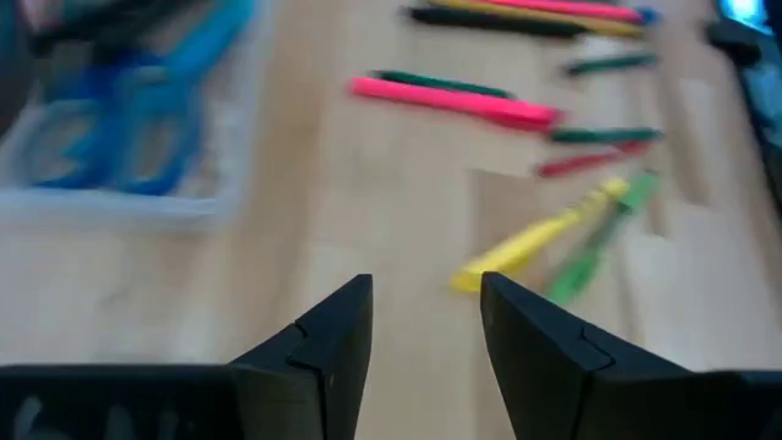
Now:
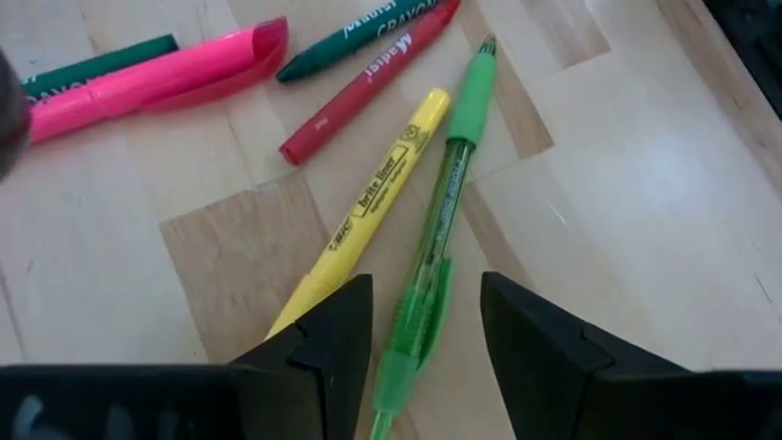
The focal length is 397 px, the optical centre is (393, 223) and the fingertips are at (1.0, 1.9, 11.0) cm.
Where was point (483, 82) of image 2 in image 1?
[643, 187]
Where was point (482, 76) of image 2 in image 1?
[643, 184]
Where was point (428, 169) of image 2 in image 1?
[603, 210]
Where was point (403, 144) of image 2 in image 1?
[596, 192]
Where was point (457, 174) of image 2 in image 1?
[618, 220]
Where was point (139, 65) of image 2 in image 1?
[485, 95]
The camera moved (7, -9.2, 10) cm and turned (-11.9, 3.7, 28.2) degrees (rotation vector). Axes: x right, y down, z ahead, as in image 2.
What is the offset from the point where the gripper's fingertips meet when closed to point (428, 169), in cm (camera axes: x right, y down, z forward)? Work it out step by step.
Match in image 1: (603, 210)
Lens distortion: small
Corrected for the turn = (603, 210) rotated by (11.9, -3.7, -28.2) degrees = (531, 35)
Shift in y = 35 - 169 = -134 px
Pixels from centre = 35 - 223 = -188 px
Depth = (focal length * move down - pixels from centre * move ahead) / shift = (397 * (-9.2) - (-188) * 10) / (-134) = (-3652.4 - (-1880)) / (-134) = -1772.4 / (-134) = 13.2 cm
Right of the camera = (x - centre x) * depth / focal length = (428 - 393) * 13.2 / 397 = 1.2 cm
Down from the camera = (y - centre y) * depth / focal length = (169 - 223) * 13.2 / 397 = -1.8 cm
From the fingertips = (right, down, depth) - fingertips = (1.2, -1.8, 13.2) - (1.0, 1.9, 11.0) = (0.2, -3.7, 2.2) cm
Would closing now pinch that exact spot? no
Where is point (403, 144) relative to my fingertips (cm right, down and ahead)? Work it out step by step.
Match in image 1: (596, 192)
Lens distortion: small
Corrected for the turn = (596, 192) rotated by (11.9, -3.7, -28.2) degrees = (517, 21)
Shift in y = 21 - 144 = -123 px
Pixels from centre = 21 - 223 = -202 px
Depth = (focal length * move down - pixels from centre * move ahead) / shift = (397 * (-9.2) - (-202) * 10) / (-123) = (-3652.4 - (-2020)) / (-123) = -1632.4 / (-123) = 13.3 cm
Right of the camera = (x - centre x) * depth / focal length = (403 - 393) * 13.3 / 397 = 0.3 cm
Down from the camera = (y - centre y) * depth / focal length = (144 - 223) * 13.3 / 397 = -2.6 cm
From the fingertips = (right, down, depth) - fingertips = (0.3, -2.6, 13.3) - (1.0, 1.9, 11.0) = (-0.7, -4.5, 2.3) cm
Would closing now pinch that exact spot? no
